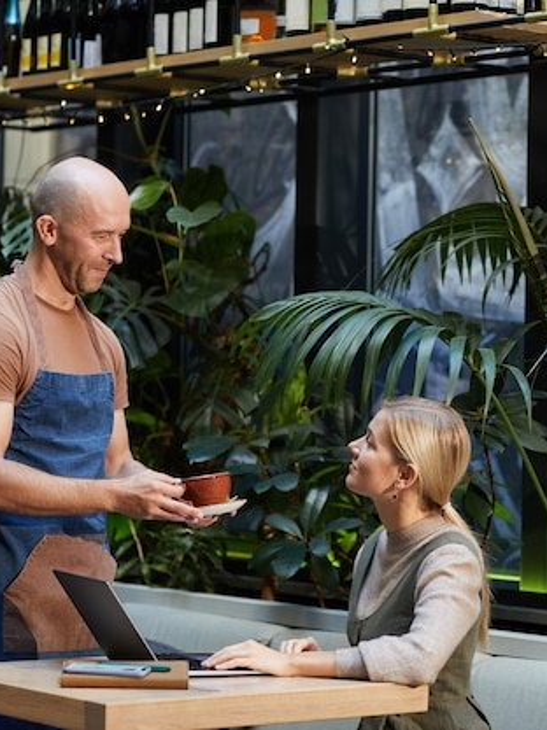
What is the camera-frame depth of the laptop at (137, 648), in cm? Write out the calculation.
Edge pixels: (53, 570), (234, 675)
Actual size parallel to the image plane: about 34.9 cm
Size in the image = sqrt((234 - 53)^2 + (675 - 570)^2) = 209 px
Focal length: about 2650 px
Distance = focal length * actual size / size in the image = 2650 * 34.9 / 209 = 442.5 cm
